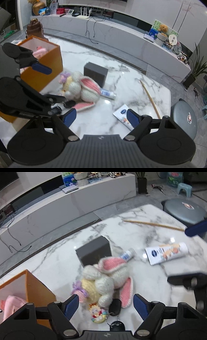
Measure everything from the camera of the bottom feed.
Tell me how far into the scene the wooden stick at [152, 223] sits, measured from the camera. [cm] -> 39.4
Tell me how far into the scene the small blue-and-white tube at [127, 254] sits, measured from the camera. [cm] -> 30.6
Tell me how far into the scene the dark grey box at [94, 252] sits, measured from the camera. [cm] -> 26.5
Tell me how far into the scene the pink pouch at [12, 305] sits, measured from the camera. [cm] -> 19.5
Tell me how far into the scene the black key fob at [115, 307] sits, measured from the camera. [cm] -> 23.8
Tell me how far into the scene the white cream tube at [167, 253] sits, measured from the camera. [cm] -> 28.7
